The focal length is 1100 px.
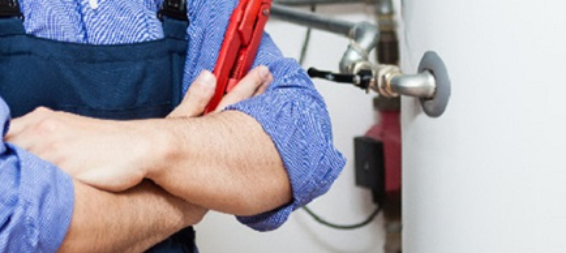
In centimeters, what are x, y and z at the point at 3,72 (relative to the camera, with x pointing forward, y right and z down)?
(100, -25, -5)

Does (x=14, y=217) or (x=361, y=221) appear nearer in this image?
(x=14, y=217)

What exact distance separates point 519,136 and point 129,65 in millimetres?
430

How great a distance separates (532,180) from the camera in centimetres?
120

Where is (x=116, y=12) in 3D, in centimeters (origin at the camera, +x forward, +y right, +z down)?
(109, -16, -11)

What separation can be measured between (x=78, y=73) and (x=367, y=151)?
0.98 metres

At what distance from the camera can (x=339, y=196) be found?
2.02m

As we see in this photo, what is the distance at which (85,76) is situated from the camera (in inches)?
40.7

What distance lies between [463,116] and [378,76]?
0.53 ft

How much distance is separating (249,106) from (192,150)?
4.3 inches

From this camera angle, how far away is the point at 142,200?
3.33 ft

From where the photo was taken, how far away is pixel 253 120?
3.58ft

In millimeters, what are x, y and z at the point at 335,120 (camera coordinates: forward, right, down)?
(1993, 95, -11)

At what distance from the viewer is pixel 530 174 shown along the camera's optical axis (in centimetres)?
120

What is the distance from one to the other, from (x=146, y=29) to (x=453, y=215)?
0.43 meters

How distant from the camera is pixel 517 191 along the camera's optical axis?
3.99 ft

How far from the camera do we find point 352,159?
79.0 inches

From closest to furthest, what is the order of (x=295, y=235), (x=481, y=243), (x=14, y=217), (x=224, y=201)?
1. (x=14, y=217)
2. (x=224, y=201)
3. (x=481, y=243)
4. (x=295, y=235)

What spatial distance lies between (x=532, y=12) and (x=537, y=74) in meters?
0.07

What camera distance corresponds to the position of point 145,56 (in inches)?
42.5

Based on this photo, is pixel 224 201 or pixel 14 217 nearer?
pixel 14 217

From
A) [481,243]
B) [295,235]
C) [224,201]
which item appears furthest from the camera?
[295,235]

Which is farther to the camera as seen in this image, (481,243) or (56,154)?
(481,243)
